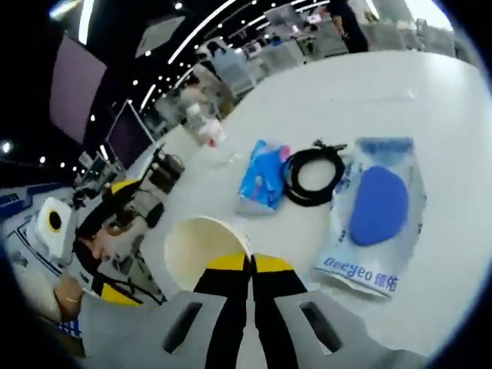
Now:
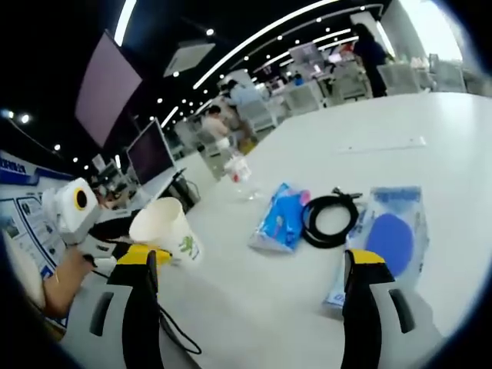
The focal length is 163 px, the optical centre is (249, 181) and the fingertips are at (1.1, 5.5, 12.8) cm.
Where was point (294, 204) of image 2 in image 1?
[273, 162]
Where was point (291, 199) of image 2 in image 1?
[270, 156]
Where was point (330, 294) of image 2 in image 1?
[319, 259]
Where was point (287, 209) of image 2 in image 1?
[266, 167]
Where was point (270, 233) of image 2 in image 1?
[250, 194]
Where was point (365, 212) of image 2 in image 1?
[352, 165]
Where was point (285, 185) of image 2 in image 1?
[262, 142]
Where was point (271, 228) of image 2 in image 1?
[250, 190]
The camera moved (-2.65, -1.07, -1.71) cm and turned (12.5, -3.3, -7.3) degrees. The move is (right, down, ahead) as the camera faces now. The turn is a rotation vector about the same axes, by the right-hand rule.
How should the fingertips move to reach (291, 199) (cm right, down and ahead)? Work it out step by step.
Match in image 1: (270, 156)
Lens distortion: too large to triangulate
Depth by eye ≈ 31.2 cm
Right of the camera ≈ 8.4 cm
Down from the camera ≈ 3.6 cm
Offset = (right, down, depth) − fingertips = (8.4, 3.6, 31.2) − (1.1, 5.5, 12.8) = (7.3, -1.9, 18.4) cm
Would closing now pinch that exact spot? no
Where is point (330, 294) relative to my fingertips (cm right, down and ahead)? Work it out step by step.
Match in image 1: (319, 259)
Lens distortion: too large to triangulate
Depth by eye ≈ 14.0 cm
Right of the camera ≈ 9.7 cm
Down from the camera ≈ 13.4 cm
Offset = (right, down, depth) − fingertips = (9.7, 13.4, 14.0) − (1.1, 5.5, 12.8) = (8.6, 7.9, 1.2) cm
Would closing now pinch that exact spot? no
